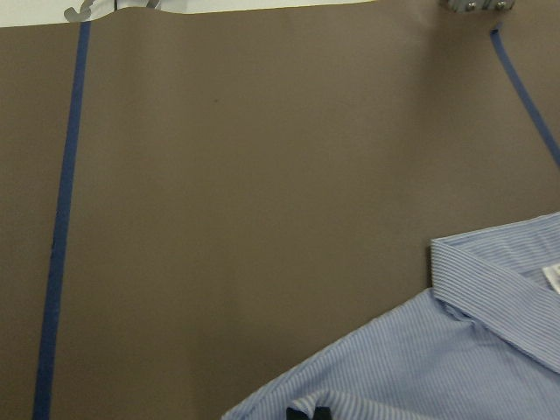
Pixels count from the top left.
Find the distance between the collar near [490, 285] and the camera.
Relative to the camera, the collar near [490, 285] sits at a depth of 9.7 in.
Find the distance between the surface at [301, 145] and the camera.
Relative to the camera, the surface at [301, 145] sits at a depth of 11.9 in.
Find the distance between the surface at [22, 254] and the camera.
Relative to the camera, the surface at [22, 254] sits at a depth of 10.7 in.
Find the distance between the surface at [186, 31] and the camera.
Relative to the camera, the surface at [186, 31] sits at a depth of 14.5 in.
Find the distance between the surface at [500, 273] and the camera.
Relative to the camera, the surface at [500, 273] sits at a depth of 9.9 in.
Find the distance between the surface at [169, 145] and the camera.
Relative to the camera, the surface at [169, 145] sits at a depth of 12.1 in.
